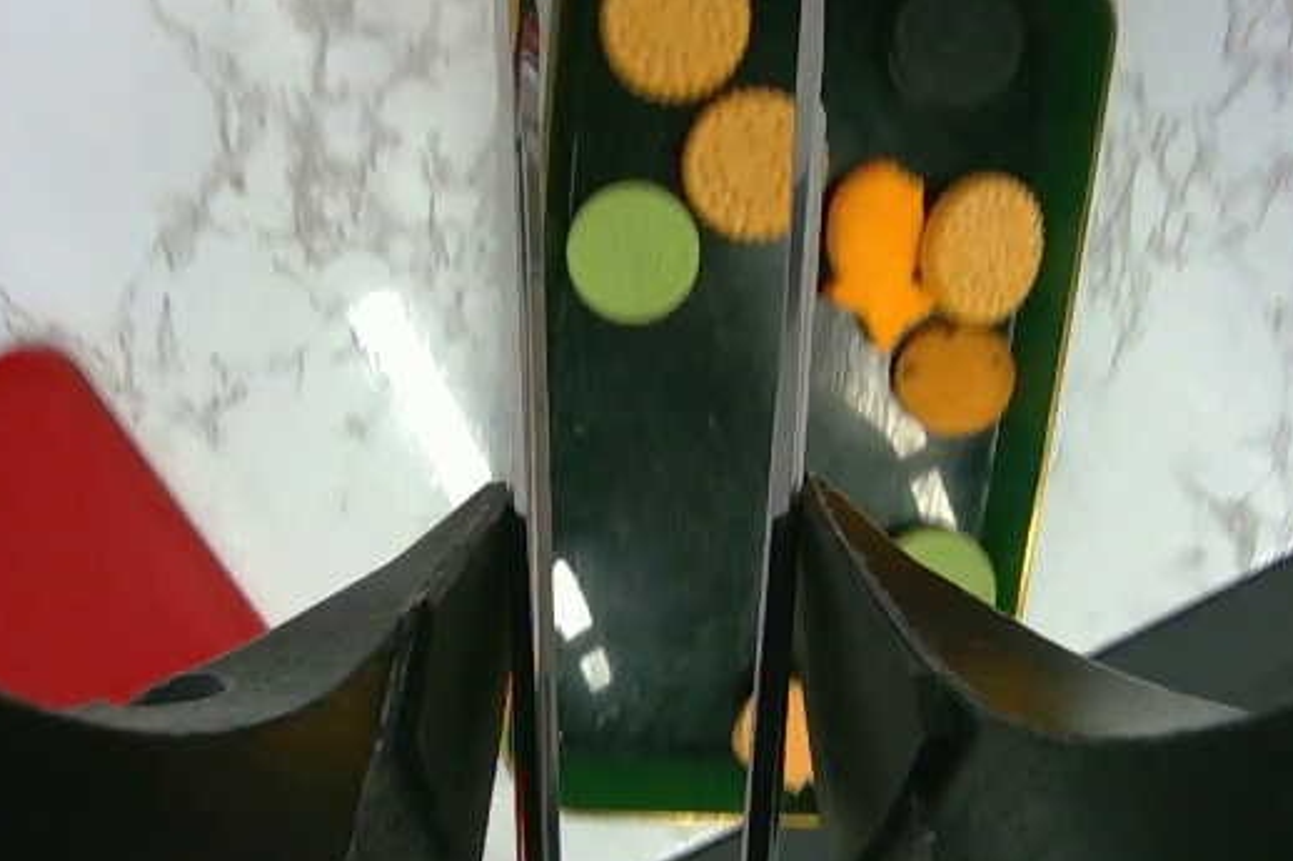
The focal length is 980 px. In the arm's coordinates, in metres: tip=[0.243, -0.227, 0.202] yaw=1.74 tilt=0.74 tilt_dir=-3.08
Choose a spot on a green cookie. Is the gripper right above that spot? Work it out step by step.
Green cookie: pixel (635, 235)
Where the gripper would land: (609, 348)
Error right in the image ≈ 0.009 m
Error up in the image ≈ 0.039 m
Image right, in the arm's axes = (cos(yaw), sin(yaw)) = (cos(1.74), sin(1.74)) = (-0.168, 0.986)
Image up, in the arm's axes = (-sin(yaw), cos(yaw)) = (-0.986, -0.168)
Move = error right × image right + error up × image up = 0.009 × (-0.168, 0.986) + 0.039 × (-0.986, -0.168) = (-0.040, 0.002) m
Target = tip + move = (0.243, -0.227) + (-0.040, 0.002) = (0.203, -0.225) m
Length of the move = √((-0.040)² + 0.002²) = 0.040 m
Lined up (within 0.02 m)? 0.040 ≥ 0.02, so no
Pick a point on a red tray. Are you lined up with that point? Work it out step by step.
Red tray: pixel (26, 557)
Where the gripper would land: (609, 348)
Error right in the image ≈ -0.199 m
Error up in the image ≈ -0.066 m
Image right, in the arm's axes = (cos(yaw), sin(yaw)) = (cos(1.74), sin(1.74)) = (-0.168, 0.986)
Image up, in the arm's axes = (-sin(yaw), cos(yaw)) = (-0.986, -0.168)
Move = error right × image right + error up × image up = -0.199 × (-0.168, 0.986) + (-0.066) × (-0.986, -0.168) = (0.099, -0.185) m
Target = tip + move = (0.243, -0.227) + (0.099, -0.185) = (0.342, -0.412) m
Length of the move = √(0.099² + (-0.185)²) = 0.210 m
Lined up (within 0.02 m)? 0.210 ≥ 0.02, so no
